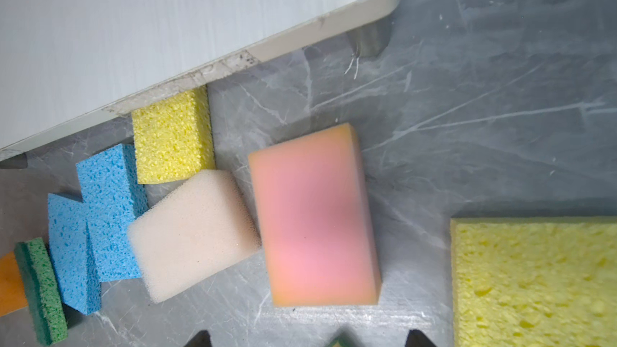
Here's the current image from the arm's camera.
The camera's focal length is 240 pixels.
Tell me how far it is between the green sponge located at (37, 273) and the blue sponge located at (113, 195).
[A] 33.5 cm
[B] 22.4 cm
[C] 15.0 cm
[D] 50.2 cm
[C]
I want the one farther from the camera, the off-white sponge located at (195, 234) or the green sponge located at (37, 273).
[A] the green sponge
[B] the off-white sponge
[A]
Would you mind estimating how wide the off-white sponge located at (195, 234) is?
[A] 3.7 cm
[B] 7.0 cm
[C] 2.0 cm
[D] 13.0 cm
[B]
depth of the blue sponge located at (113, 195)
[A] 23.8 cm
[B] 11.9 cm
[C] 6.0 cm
[A]
